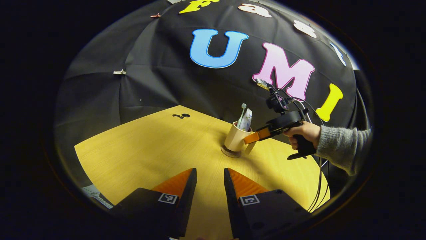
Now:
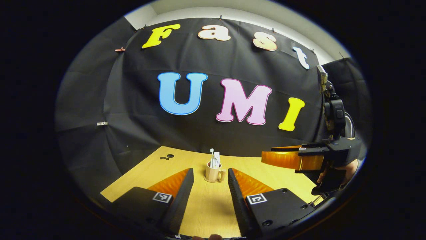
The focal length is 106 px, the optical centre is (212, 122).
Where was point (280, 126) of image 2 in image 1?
[317, 112]
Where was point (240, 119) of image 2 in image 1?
[279, 87]
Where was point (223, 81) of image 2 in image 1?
[265, 44]
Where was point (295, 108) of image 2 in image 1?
[334, 97]
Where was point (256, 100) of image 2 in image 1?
[298, 73]
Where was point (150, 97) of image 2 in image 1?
[180, 52]
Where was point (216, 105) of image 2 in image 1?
[254, 64]
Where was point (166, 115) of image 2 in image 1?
[194, 70]
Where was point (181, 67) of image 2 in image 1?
[220, 26]
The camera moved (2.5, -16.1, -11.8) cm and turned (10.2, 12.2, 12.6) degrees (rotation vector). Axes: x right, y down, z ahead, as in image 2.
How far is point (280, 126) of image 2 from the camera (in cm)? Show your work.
Match in image 1: (317, 112)
Lens distortion: too large to triangulate
Depth ≈ 70.8 cm
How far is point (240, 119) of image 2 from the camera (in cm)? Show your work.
Match in image 1: (279, 87)
Lens distortion: too large to triangulate
Depth ≈ 68.3 cm
